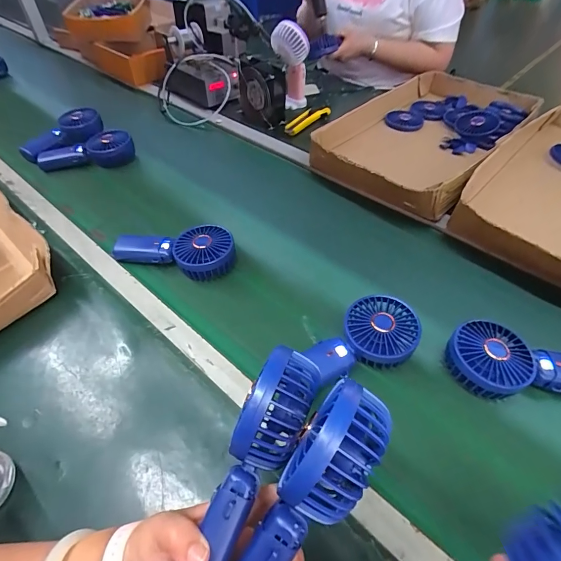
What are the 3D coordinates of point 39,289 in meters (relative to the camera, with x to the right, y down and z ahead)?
(-0.314, 0.011, 0.474)

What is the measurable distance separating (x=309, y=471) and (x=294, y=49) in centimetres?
87.7

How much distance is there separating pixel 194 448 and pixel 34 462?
0.16 metres

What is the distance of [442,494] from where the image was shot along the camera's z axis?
374mm

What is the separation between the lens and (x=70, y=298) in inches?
19.41

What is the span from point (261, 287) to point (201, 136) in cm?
50.8

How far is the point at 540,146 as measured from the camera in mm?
743

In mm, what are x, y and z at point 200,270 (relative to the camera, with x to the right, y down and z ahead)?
(-112, -14, 511)

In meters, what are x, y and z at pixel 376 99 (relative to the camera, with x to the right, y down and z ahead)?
(0.222, -0.416, 0.837)

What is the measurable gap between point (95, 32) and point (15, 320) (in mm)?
842

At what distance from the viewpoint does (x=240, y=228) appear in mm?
666

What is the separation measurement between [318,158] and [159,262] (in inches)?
14.09

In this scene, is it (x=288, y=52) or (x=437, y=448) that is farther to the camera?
(x=288, y=52)

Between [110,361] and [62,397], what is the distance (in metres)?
0.06

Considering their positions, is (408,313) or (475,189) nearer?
(408,313)

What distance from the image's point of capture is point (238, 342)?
56.3 cm

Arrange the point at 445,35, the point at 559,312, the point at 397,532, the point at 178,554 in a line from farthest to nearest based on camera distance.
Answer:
1. the point at 445,35
2. the point at 559,312
3. the point at 397,532
4. the point at 178,554

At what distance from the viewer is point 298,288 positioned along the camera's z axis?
0.55m

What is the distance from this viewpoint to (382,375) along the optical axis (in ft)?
1.44

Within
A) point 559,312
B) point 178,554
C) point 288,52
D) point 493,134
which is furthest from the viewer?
point 288,52

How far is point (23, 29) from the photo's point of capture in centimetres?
116.0

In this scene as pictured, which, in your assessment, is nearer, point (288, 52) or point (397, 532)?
point (397, 532)

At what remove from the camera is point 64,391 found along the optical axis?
1.362ft
